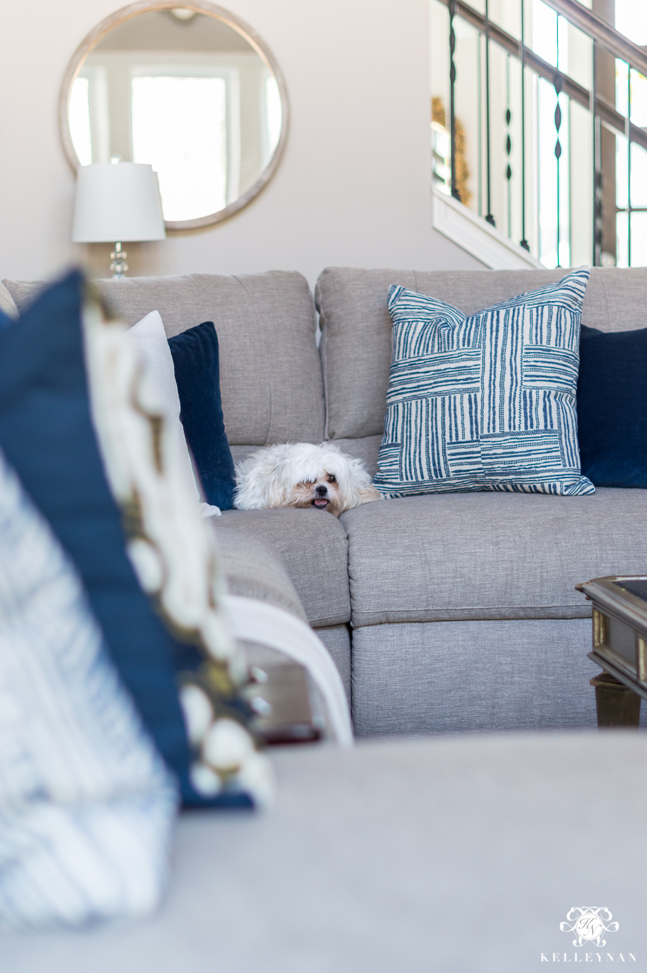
depth order the navy blue velvet pillow at (204, 411) vs the iron baluster at (596, 164) - farther = iron baluster
true distance the iron baluster at (596, 164) to the sofa back cushion at (243, 341) (centimetres) = 193
camera-to-white throw pillow at (165, 388) distance (centimetres) = 274
